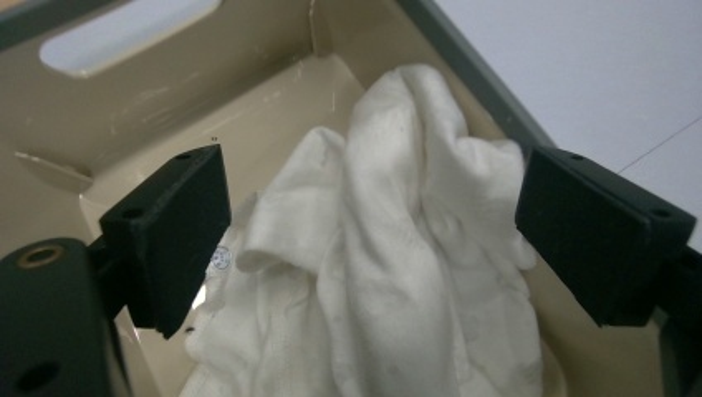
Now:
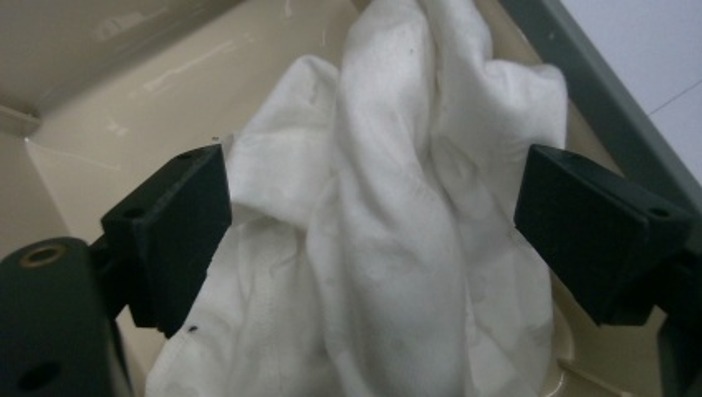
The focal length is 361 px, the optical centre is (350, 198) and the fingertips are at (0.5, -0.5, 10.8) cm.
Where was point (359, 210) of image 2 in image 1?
[360, 256]
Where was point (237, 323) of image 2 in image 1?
[254, 359]
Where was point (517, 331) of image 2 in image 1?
[509, 369]
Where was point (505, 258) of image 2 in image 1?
[495, 301]
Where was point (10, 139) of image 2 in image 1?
[67, 195]
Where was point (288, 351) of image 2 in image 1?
[300, 385]
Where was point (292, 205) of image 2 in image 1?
[305, 253]
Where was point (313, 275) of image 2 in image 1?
[323, 314]
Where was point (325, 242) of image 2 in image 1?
[333, 284]
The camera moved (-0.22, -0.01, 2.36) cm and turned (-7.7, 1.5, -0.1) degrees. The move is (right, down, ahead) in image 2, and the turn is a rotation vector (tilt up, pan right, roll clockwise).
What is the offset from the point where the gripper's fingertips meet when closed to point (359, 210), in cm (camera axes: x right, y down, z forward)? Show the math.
Match in image 1: (360, 256)
Lens distortion: small
With the camera's turn undone = (360, 256) rotated by (7.7, -1.5, 0.1) degrees = (350, 207)
Shift in x = 350 - 359 = -9 px, too small to triangulate
Depth ≈ 10.1 cm
Right of the camera = (x - centre x) × depth / focal length = (359 - 350) × 10.1 / 361 = 0.3 cm
Down from the camera = (y - centre y) × depth / focal length = (210 - 198) × 10.1 / 361 = 0.3 cm
From the fingertips = (right, down, depth) - fingertips = (0.3, 0.3, 10.1) - (0.5, -0.5, 10.8) = (-0.2, 0.8, -0.7) cm
Between the fingers? yes
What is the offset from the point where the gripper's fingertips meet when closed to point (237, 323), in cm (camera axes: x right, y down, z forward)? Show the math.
Match in image 1: (254, 359)
Lens distortion: small
With the camera's turn undone = (254, 359) rotated by (7.7, -1.5, 0.1) degrees = (248, 305)
Shift in y = 305 - 323 = -18 px
Pixels from centre = 305 - 198 = 107 px
Depth = (focal length × move down - pixels from centre × move ahead) / shift = (361 × (-0.01) - 107 × 2.36) / (-18) = (-3.61 - 252.52) / (-18) = -256.13 / (-18) = 14.2 cm
Right of the camera = (x - centre x) × depth / focal length = (237 - 350) × 14.2 / 361 = -4.4 cm
Down from the camera = (y - centre y) × depth / focal length = (323 - 198) × 14.2 / 361 = 4.9 cm
From the fingertips = (right, down, depth) - fingertips = (-4.4, 4.9, 14.2) - (0.5, -0.5, 10.8) = (-4.9, 5.4, 3.4) cm
Between the fingers? no
